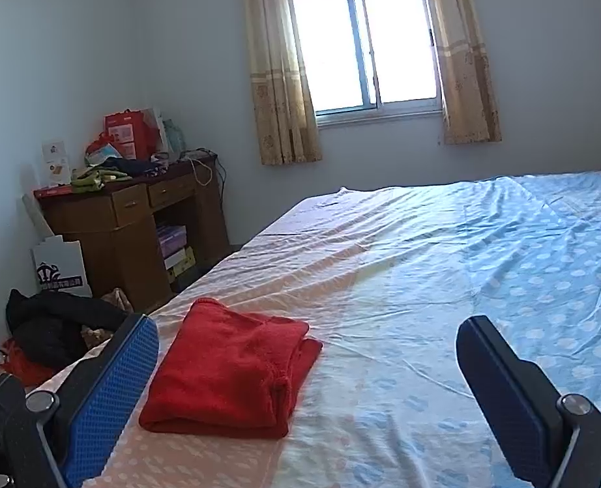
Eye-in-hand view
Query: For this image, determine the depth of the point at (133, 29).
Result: 102.2 in
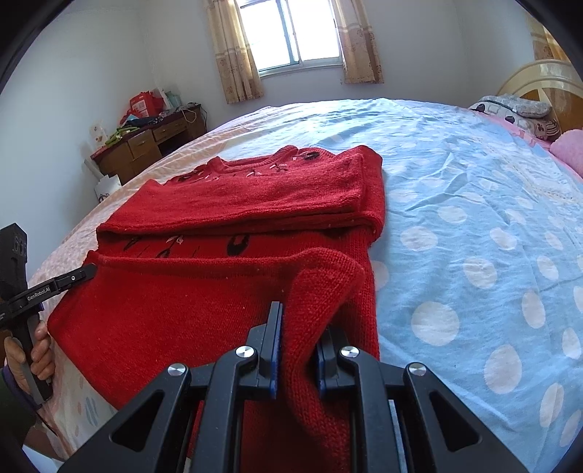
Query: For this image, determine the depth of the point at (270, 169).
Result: 12.0 in
